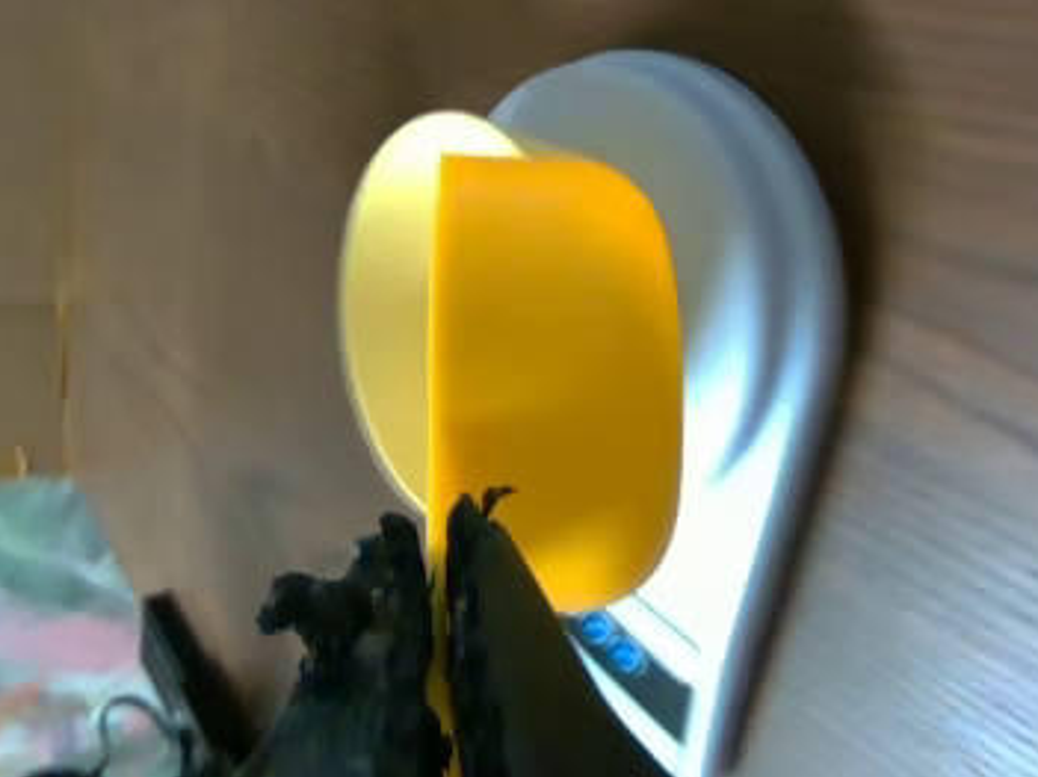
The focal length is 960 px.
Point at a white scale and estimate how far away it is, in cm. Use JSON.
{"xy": [637, 107], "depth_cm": 27.4}
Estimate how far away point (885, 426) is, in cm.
25.4
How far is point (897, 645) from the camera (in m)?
0.253
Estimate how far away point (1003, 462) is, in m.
0.229
